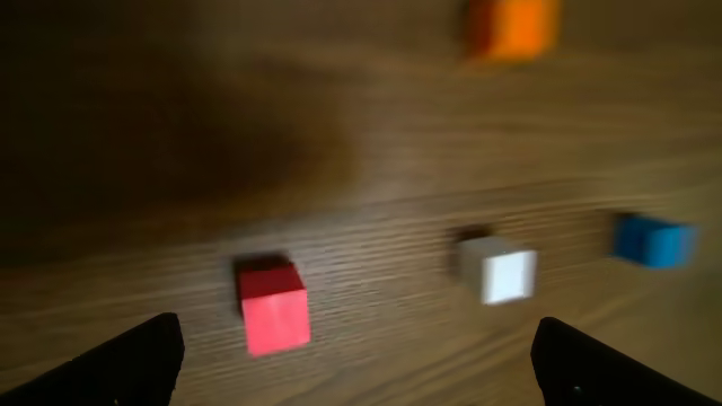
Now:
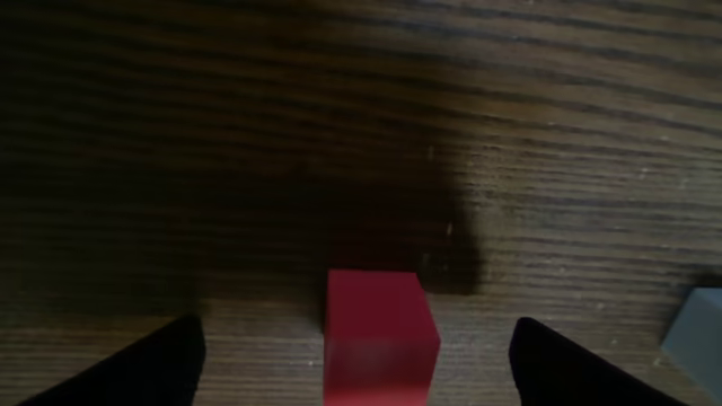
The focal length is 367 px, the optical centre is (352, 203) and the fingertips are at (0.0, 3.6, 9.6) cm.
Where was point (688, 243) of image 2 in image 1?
[447, 215]
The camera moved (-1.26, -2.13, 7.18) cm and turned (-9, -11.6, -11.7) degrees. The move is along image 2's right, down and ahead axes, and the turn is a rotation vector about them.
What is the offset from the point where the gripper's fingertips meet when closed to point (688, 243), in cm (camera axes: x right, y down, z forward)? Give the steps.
Same point in image 1: (447, 215)
Lens distortion: small
With the camera's turn undone = (447, 215) rotated by (9, 11.6, 11.7) degrees = (533, 185)
Shift in x = 533 - 688 = -155 px
Pixels from centre = 533 - 352 = 181 px
Depth = (focal length * move right - pixels from centre * move ahead) / shift = (367 * (-1.26) - 181 * 7.18) / (-155) = (-462.42 - 1299.58) / (-155) = -1762 / (-155) = 11.4 cm
Right of the camera ≈ 10.6 cm
Down from the camera ≈ 1.2 cm
From the fingertips = (right, down, depth) - fingertips = (10.6, 1.2, 11.4) - (0.0, 3.6, 9.6) = (10.6, -2.4, 1.8) cm
If I closed now, would that point be between the fingertips? no
